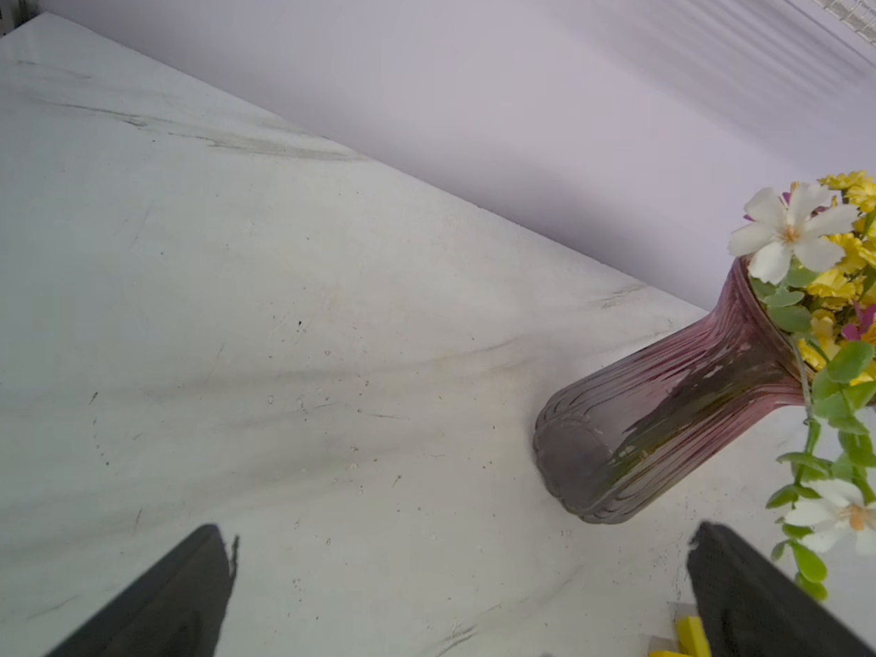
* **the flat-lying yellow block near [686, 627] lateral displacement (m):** 0.167 right
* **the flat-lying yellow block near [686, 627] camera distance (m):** 0.361
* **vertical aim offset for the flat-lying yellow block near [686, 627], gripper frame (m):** 0.294 down
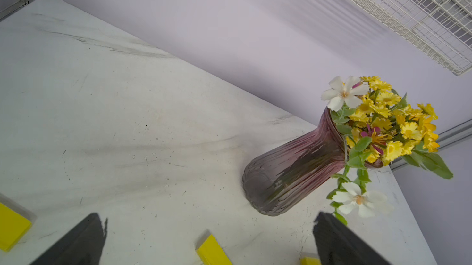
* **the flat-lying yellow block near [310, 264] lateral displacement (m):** 0.178 right
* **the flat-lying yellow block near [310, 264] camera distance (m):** 0.391
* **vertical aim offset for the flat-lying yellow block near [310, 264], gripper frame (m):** 0.332 down
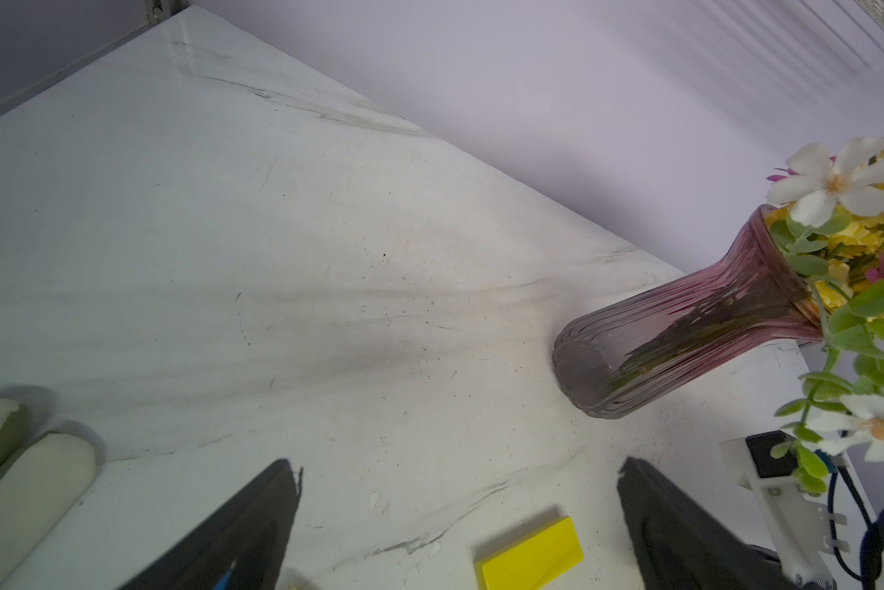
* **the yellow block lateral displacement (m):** 0.048 right
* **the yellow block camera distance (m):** 0.258
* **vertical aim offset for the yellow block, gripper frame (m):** 0.208 down
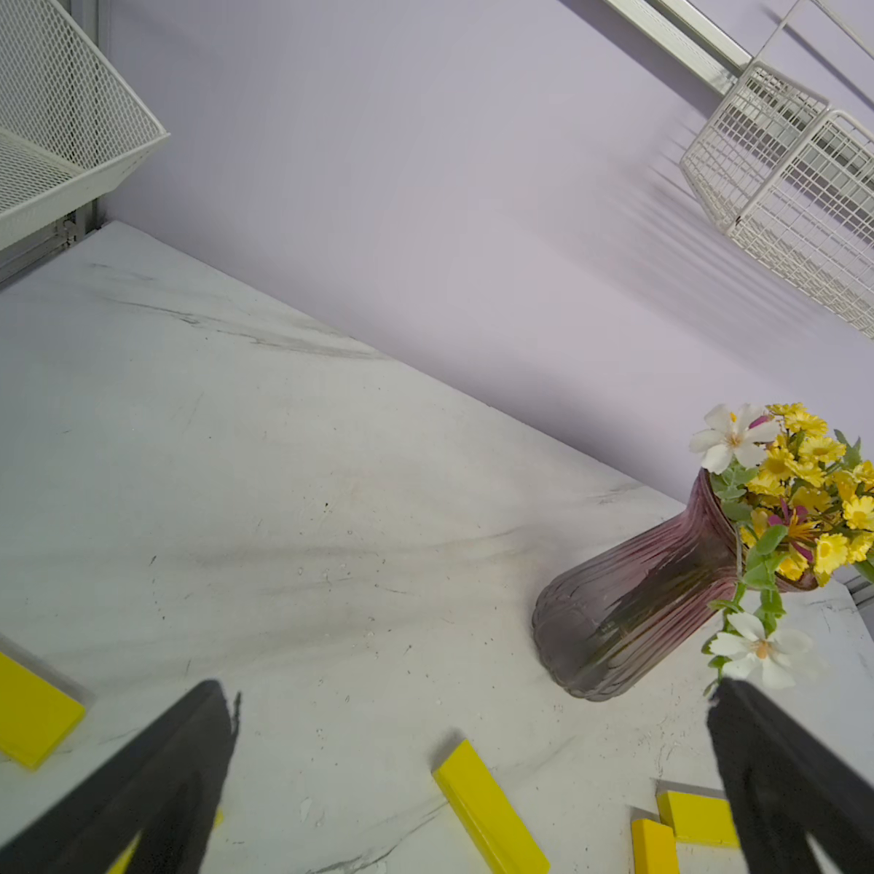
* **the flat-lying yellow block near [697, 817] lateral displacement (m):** 0.183 right
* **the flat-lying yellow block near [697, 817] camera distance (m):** 0.412
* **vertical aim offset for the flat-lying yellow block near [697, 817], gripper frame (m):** 0.370 down
